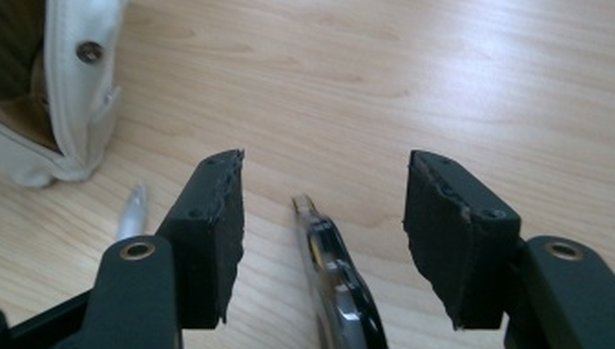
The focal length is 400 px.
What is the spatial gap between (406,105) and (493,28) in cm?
12.1

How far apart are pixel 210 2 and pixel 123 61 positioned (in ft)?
0.313

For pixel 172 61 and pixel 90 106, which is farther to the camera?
pixel 172 61

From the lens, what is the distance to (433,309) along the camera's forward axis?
17.8 cm

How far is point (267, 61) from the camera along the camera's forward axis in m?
0.279

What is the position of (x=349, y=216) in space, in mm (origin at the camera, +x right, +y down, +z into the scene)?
(21, 21, 206)

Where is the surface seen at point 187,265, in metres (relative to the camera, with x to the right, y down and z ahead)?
(-0.022, 0.017, 0.073)

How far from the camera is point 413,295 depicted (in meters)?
0.182

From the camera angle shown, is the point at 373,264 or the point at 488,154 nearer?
the point at 373,264

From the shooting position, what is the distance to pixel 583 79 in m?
0.277

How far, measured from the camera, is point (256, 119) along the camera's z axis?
245 millimetres

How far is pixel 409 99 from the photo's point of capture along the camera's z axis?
0.851 feet

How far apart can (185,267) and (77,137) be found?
147 mm

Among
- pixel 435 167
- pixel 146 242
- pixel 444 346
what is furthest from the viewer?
pixel 444 346

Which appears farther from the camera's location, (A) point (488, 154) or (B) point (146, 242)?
(A) point (488, 154)

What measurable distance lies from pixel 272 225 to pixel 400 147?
0.294ft

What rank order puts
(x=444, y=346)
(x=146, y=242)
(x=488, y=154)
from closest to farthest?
1. (x=146, y=242)
2. (x=444, y=346)
3. (x=488, y=154)

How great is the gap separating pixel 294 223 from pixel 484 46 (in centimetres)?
20.7

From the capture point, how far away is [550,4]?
0.335 metres

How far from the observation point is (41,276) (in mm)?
181

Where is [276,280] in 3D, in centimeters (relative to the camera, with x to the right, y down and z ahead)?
(-1.4, 4.8, 18.4)

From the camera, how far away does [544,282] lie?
0.207ft

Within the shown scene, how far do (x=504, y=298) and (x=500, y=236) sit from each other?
0.013m
